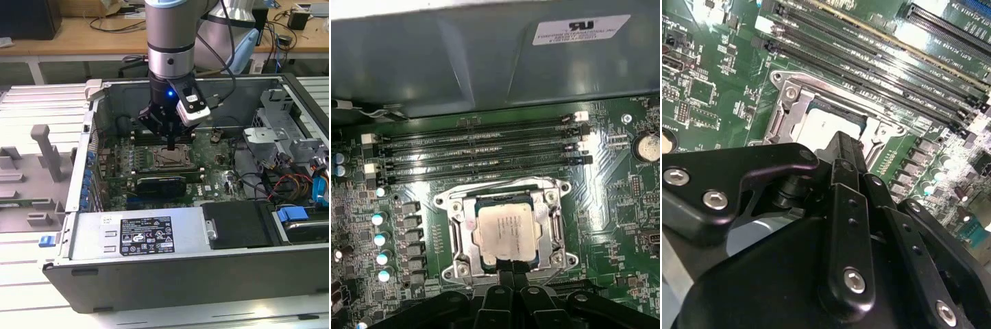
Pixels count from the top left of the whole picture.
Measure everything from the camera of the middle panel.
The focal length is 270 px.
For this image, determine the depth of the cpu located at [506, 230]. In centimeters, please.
19.8 cm
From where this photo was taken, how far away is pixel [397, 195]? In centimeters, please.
20.4 cm
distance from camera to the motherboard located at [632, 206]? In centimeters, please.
20.8 cm
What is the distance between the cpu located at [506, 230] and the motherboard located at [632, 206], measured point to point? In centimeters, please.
10.0 cm
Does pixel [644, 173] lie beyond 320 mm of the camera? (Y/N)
N
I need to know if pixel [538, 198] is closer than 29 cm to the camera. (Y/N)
Y
